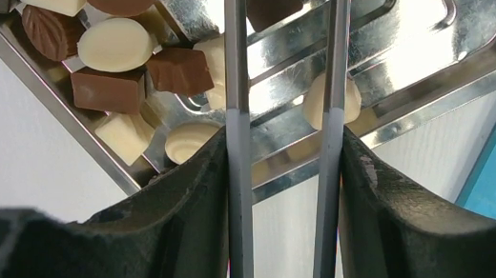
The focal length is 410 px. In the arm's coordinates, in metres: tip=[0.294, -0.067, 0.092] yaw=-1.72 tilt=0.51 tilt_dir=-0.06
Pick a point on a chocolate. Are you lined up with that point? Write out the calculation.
Chocolate: at (274, 3)
Spot straight below the gripper: (293, 59)
Offset right in the picture ≈ -0.008 m
Offset up in the picture ≈ 0.034 m
Picture right, in the arm's axes = (cos(yaw), sin(yaw)) = (cos(-1.72), sin(-1.72)) = (-0.149, -0.989)
Picture up, in the arm's axes = (-sin(yaw), cos(yaw)) = (0.989, -0.149)
Move = offset right × picture right + offset up × picture up = -0.008 × (-0.149, -0.989) + 0.034 × (0.989, -0.149) = (0.035, 0.003) m
Goal = tip + move = (0.294, -0.067) + (0.035, 0.003) = (0.329, -0.064) m
Distance to move = √(0.035² + 0.003²) = 0.035 m
Lined up (within 0.02 m)? 0.035 ≥ 0.02, so no
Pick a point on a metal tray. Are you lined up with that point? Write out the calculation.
Metal tray: at (451, 29)
Spot straight below the gripper: (293, 59)
Offset right in the picture ≈ 0.083 m
Offset up in the picture ≈ 0.018 m
Picture right, in the arm's axes = (cos(yaw), sin(yaw)) = (cos(-1.72), sin(-1.72)) = (-0.149, -0.989)
Picture up, in the arm's axes = (-sin(yaw), cos(yaw)) = (0.989, -0.149)
Move = offset right × picture right + offset up × picture up = 0.083 × (-0.149, -0.989) + 0.018 × (0.989, -0.149) = (0.005, -0.085) m
Goal = tip + move = (0.294, -0.067) + (0.005, -0.085) = (0.299, -0.152) m
Distance to move = √(0.005² + (-0.085)²) = 0.085 m
Lined up (within 0.02 m)? 0.085 ≥ 0.02, so no
